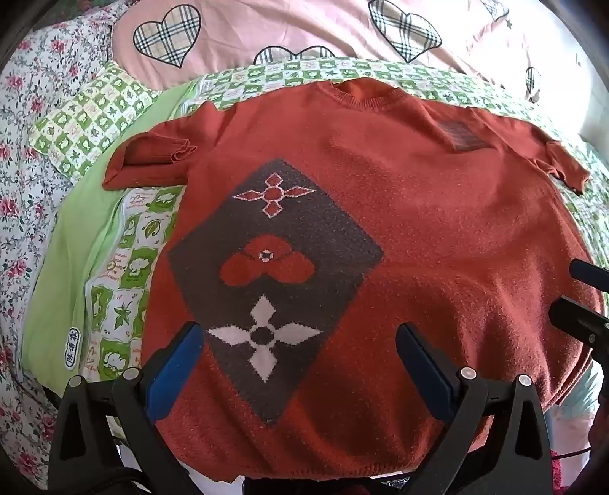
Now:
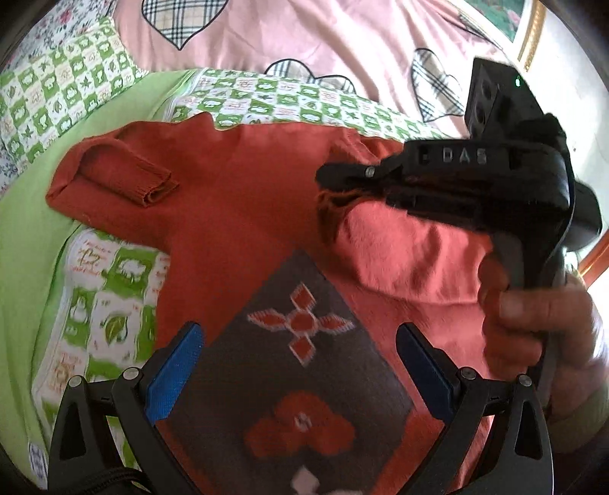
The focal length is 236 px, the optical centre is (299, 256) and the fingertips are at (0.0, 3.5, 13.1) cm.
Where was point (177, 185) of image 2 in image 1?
[194, 148]
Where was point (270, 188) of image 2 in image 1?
[257, 131]
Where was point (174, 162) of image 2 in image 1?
[190, 136]
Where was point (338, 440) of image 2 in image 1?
[296, 271]
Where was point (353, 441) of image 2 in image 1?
[312, 274]
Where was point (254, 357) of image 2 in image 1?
[236, 217]
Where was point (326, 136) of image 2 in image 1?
[305, 92]
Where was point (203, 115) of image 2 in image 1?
[206, 103]
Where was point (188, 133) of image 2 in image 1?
[198, 118]
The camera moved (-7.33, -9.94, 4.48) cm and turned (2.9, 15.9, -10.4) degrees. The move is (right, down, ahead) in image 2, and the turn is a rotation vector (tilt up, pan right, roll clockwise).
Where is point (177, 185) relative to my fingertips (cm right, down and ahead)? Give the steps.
Match in image 1: (194, 148)
Lens distortion: too large to triangulate
Estimated depth ≈ 19.3 cm
Right of the camera ≈ -11.4 cm
Down from the camera ≈ -6.6 cm
Offset = (right, down, depth) − fingertips = (-11.4, -6.6, 19.3) − (0.0, 3.5, 13.1) = (-11.4, -10.1, 6.2) cm
If I closed now, would that point be between the fingertips? no
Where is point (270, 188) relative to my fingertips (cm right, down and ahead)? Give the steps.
Match in image 1: (257, 131)
Lens distortion: too large to triangulate
Estimated depth ≈ 21.8 cm
Right of the camera ≈ -2.9 cm
Down from the camera ≈ -6.5 cm
Offset = (right, down, depth) − fingertips = (-2.9, -6.5, 21.8) − (0.0, 3.5, 13.1) = (-2.9, -10.0, 8.7) cm
If I closed now, would that point be between the fingertips? no
